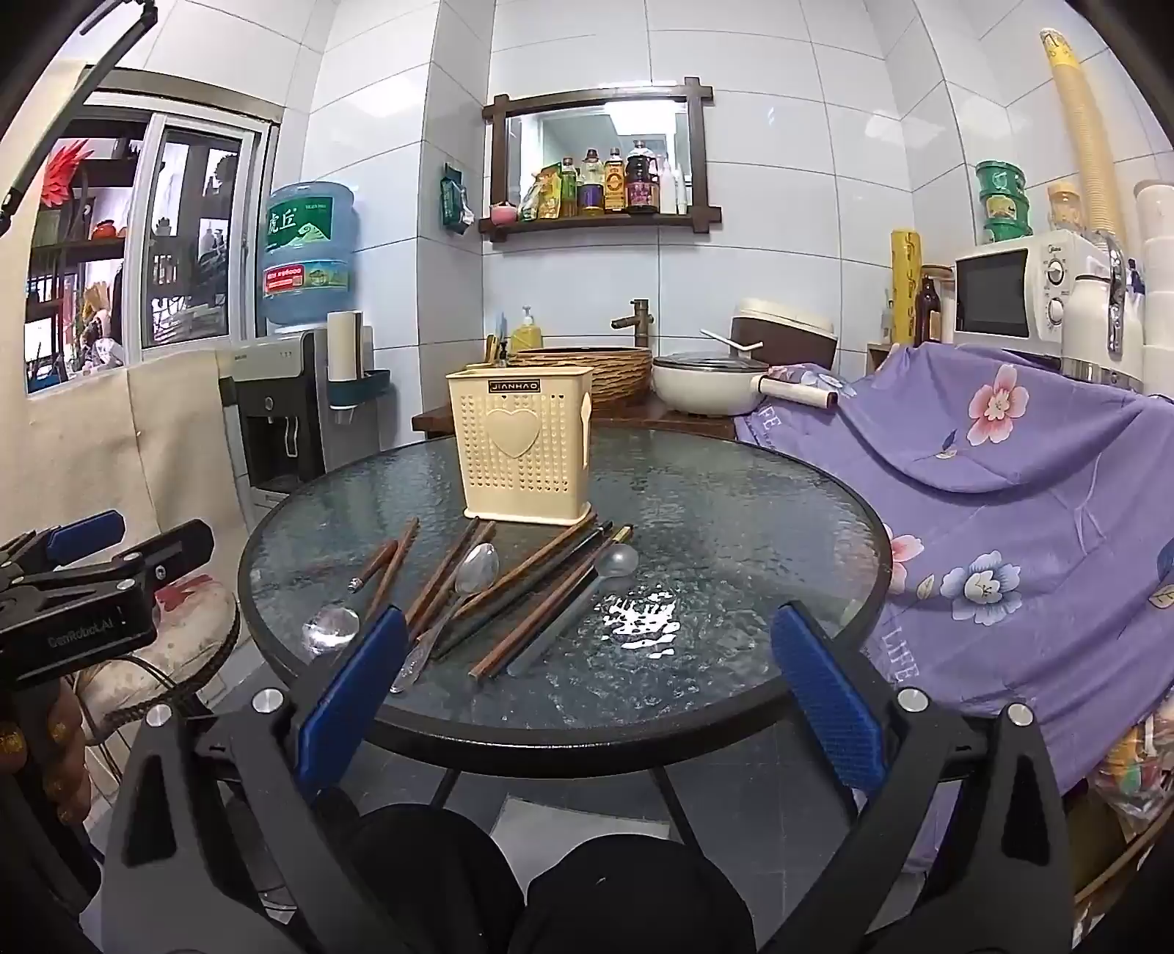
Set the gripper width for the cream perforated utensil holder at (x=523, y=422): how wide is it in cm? Around 13.8 cm.
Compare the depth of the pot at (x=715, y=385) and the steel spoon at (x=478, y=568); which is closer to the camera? The steel spoon.
